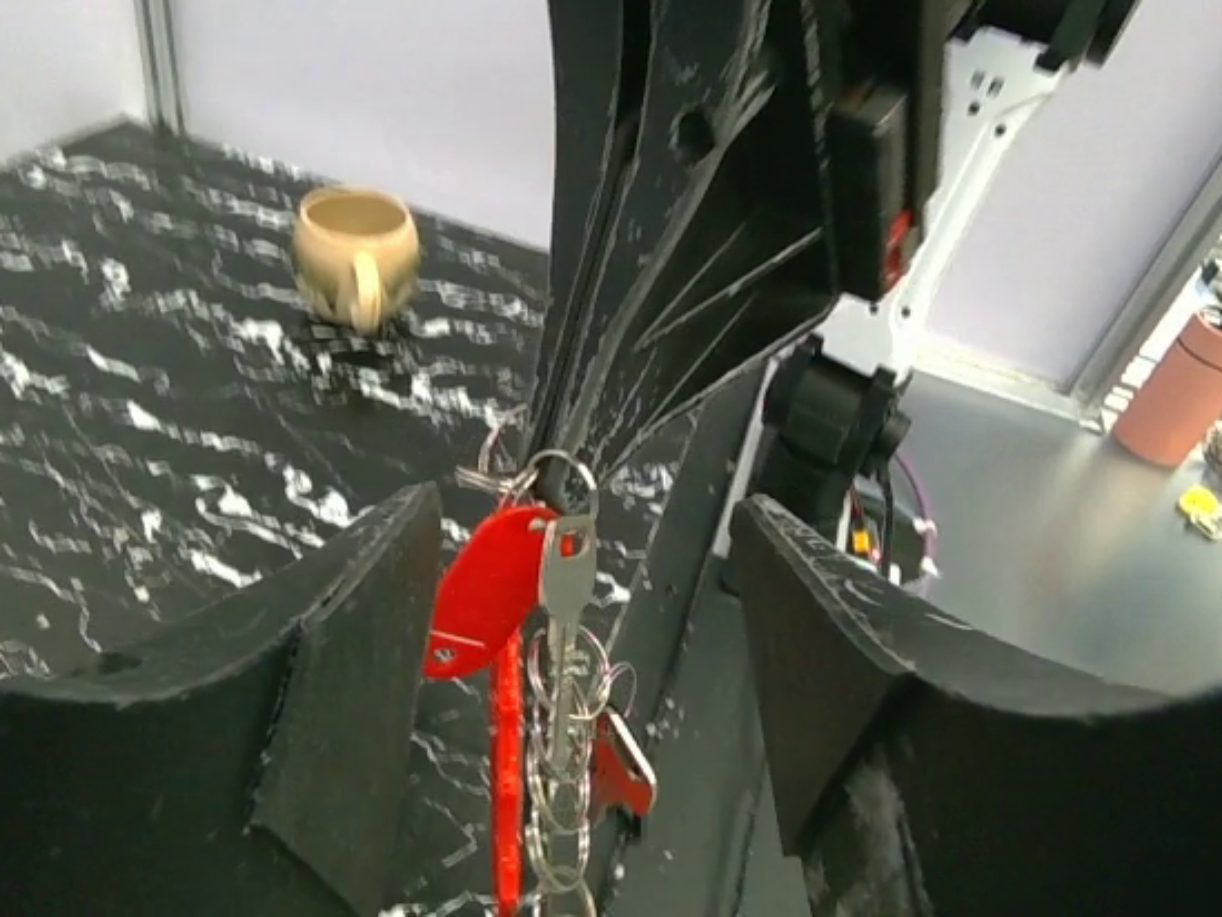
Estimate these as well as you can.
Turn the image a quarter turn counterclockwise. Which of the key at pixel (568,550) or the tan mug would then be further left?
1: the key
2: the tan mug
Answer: 2
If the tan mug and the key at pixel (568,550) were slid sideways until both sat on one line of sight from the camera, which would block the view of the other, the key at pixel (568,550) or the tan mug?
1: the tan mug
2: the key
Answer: 2
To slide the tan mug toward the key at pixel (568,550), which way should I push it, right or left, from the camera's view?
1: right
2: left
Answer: 1
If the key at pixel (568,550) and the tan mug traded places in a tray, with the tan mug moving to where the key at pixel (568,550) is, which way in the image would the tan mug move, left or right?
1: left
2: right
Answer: 2
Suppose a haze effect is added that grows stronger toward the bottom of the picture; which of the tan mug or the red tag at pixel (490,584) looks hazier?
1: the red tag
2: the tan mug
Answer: 1
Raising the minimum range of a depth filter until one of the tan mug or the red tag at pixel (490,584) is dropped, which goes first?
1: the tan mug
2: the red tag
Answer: 2
